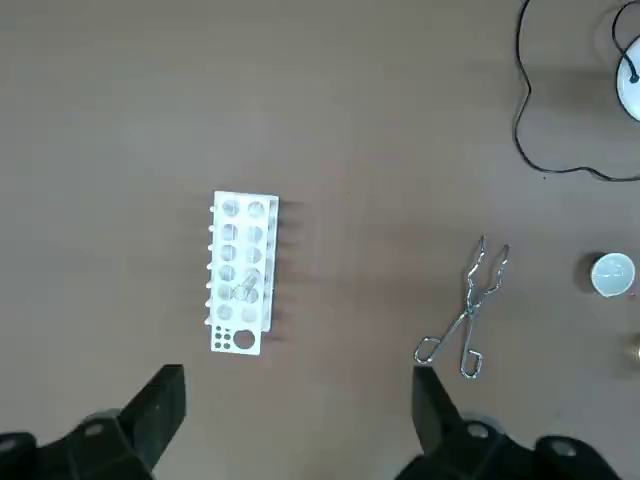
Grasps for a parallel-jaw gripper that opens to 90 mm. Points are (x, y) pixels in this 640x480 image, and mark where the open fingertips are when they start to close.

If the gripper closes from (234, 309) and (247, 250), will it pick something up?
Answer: No

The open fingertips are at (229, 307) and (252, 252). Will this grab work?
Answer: No

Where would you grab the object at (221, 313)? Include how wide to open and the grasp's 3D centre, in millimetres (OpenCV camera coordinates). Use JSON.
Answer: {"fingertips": [[208, 260], [271, 266]], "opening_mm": 90, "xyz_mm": [-117, 26, 556]}

